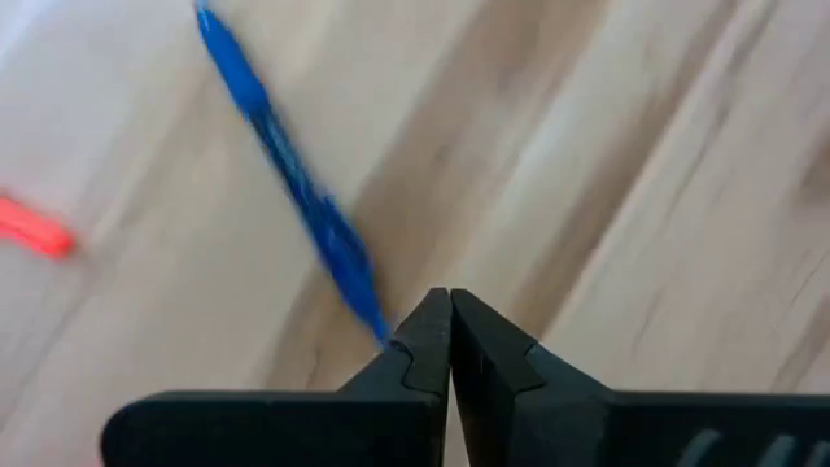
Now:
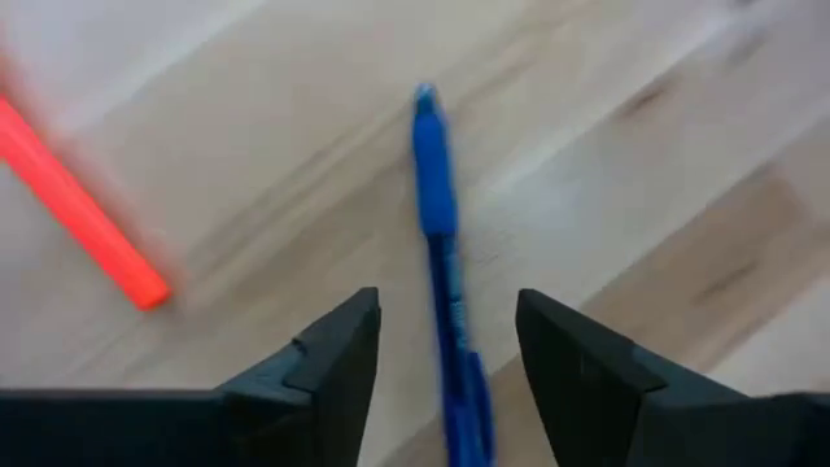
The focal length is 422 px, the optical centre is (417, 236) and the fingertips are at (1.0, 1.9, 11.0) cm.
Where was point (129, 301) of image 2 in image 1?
[43, 257]
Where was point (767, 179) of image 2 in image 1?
out of view
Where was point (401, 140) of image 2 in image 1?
[201, 53]
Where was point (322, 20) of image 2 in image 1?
out of view
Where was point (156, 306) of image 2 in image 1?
[68, 256]
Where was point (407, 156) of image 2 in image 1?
[210, 66]
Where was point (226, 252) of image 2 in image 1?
[104, 196]
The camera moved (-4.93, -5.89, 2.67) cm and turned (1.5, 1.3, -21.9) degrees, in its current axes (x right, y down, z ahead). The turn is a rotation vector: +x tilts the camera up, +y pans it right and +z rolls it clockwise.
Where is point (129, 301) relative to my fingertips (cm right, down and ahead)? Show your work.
In image 1: (43, 257)
Lens distortion: small
Corrected for the turn = (43, 257) rotated by (-1.5, -1.3, 21.9) degrees = (44, 123)
Shift in y = 123 - 301 = -178 px
Pixels from centre = 123 - 236 = -113 px
Depth = (focal length × move down - pixels from centre × move ahead) / shift = (422 × (-5.89) - (-113) × 2.67) / (-178) = (-2485.58 - (-301.71)) / (-178) = -2183.87 / (-178) = 12.3 cm
Right of the camera = (x - centre x) × depth / focal length = (129 - 417) × 12.3 / 422 = -8.4 cm
Down from the camera = (y - centre y) × depth / focal length = (301 - 236) × 12.3 / 422 = 1.9 cm
From the fingertips = (right, down, depth) - fingertips = (-8.4, 1.9, 12.3) - (1.0, 1.9, 11.0) = (-9.4, 0.0, 1.3) cm
Between the fingers? no
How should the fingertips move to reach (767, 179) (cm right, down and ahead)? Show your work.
In image 1: out of view, so can't triangulate
Depth by eye ≈ 13.9 cm
Right of the camera ≈ 11.7 cm
Down from the camera ≈ -1.9 cm
From the fingertips = (right, down, depth) - fingertips = (11.7, -1.9, 13.9) - (1.0, 1.9, 11.0) = (10.7, -3.8, 2.9) cm
Between the fingers? no
